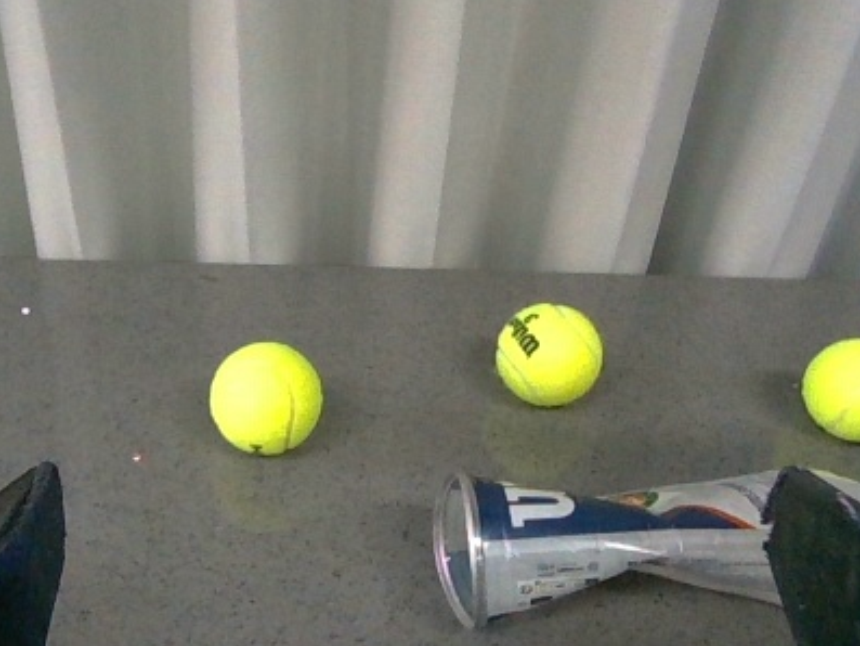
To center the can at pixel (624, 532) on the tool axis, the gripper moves 12.1 cm to the right and 20.1 cm down.
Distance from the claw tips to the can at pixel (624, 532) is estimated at 31.2 cm.
